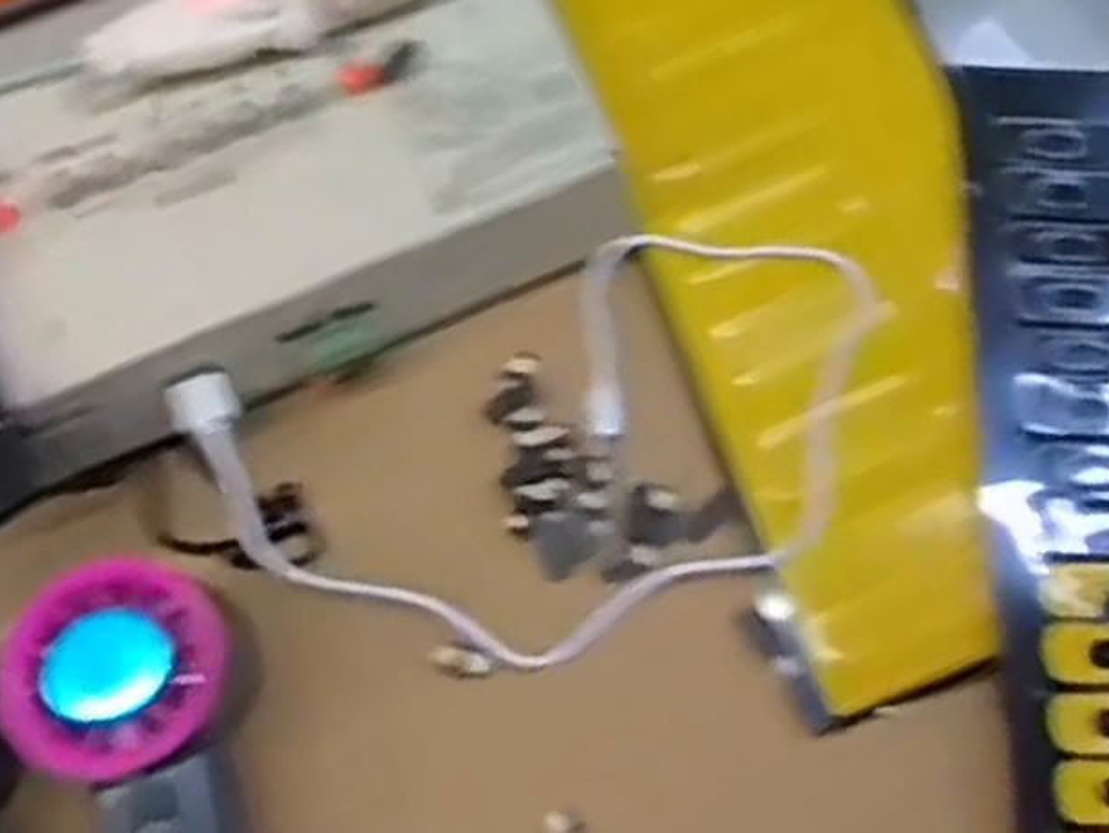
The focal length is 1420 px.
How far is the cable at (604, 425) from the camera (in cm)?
45.0
